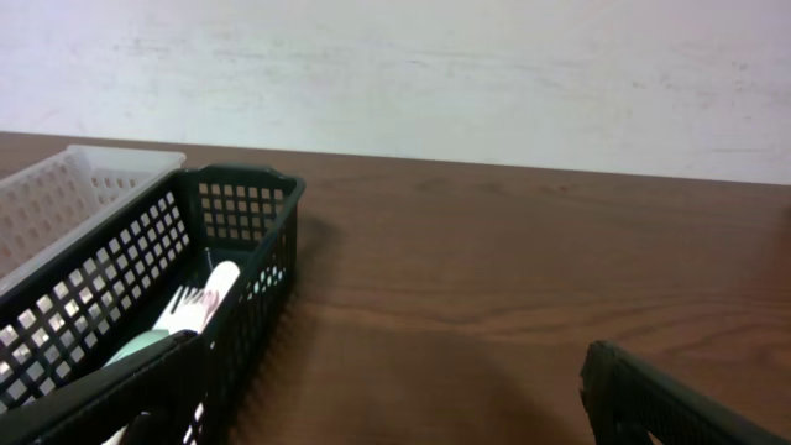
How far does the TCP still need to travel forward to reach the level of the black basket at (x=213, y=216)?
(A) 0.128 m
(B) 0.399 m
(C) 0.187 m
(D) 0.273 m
D
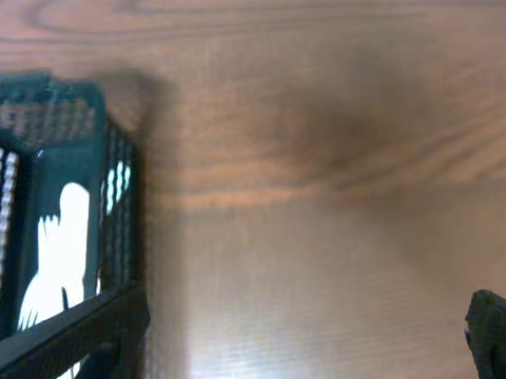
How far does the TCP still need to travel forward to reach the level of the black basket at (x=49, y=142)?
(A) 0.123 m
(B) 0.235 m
B
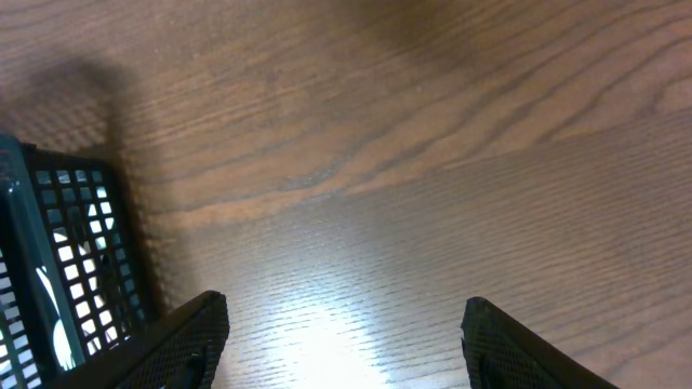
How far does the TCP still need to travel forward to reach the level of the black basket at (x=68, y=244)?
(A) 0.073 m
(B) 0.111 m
B
